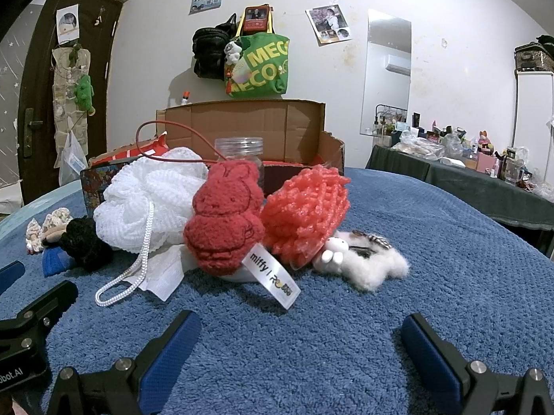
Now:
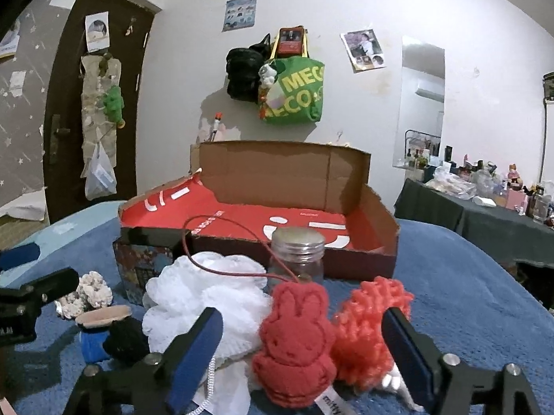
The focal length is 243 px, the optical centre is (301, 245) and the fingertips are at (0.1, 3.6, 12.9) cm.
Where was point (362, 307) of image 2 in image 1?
[293, 182]
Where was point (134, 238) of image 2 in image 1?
[99, 165]
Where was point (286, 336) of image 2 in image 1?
[213, 191]
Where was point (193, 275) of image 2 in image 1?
[142, 166]
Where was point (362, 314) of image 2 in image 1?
[292, 186]
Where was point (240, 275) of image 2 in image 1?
[182, 161]
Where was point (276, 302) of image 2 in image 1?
[209, 174]
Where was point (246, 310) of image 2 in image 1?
[184, 187]
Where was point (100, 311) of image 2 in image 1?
[63, 228]
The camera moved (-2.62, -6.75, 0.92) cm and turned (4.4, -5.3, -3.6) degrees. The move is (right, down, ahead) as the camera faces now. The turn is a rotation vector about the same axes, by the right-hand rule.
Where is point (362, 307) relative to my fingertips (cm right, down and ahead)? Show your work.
Same point in image 1: (293, 182)
Lens distortion: small
Corrected for the turn = (293, 182) rotated by (-4.4, 5.3, 3.6) degrees = (319, 202)
Shift in y = 202 - 307 = -105 px
Pixels from centre = 202 - 245 = -43 px
Depth = (focal length · move down - pixels from centre · move ahead) / shift = (243 · (-6.75) - (-43) · 0.92) / (-105) = (-1640.25 - (-39.56)) / (-105) = -1600.69 / (-105) = 15.2 cm
Right of the camera ≈ 4.0 cm
Down from the camera ≈ 4.1 cm
From the fingertips = (right, down, depth) - fingertips = (4.0, 4.1, 15.2) - (0.1, 3.6, 12.9) = (3.9, 0.5, 2.3) cm
Is that point where the fingertips would close? no
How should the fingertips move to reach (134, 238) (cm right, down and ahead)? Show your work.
Same point in image 1: (99, 165)
Lens distortion: too large to triangulate
Depth ≈ 17.4 cm
Right of the camera ≈ -14.4 cm
Down from the camera ≈ -0.6 cm
From the fingertips = (right, down, depth) - fingertips = (-14.4, -0.6, 17.4) - (0.1, 3.6, 12.9) = (-14.5, -4.2, 4.5) cm
Is that point where the fingertips would close? no
